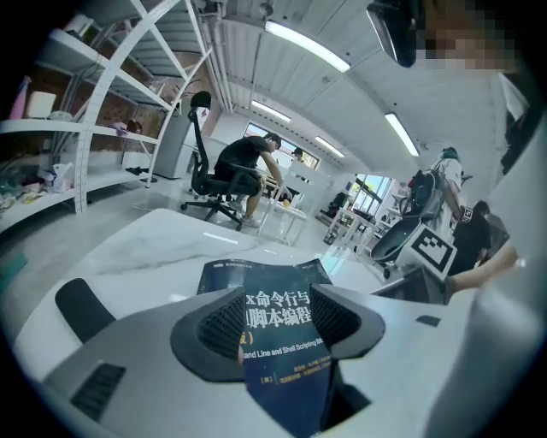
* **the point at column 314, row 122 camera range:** 2.922 metres
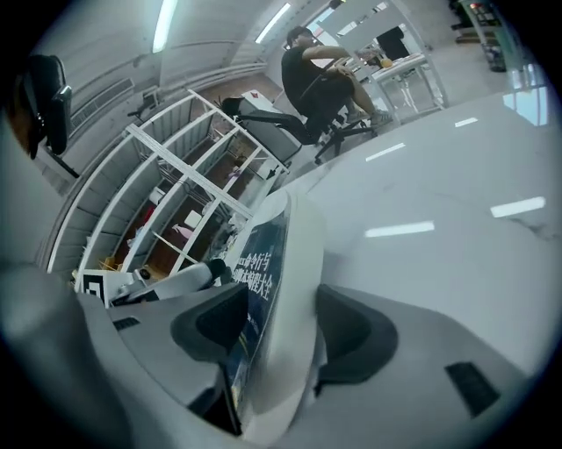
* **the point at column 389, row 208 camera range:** 0.115 metres
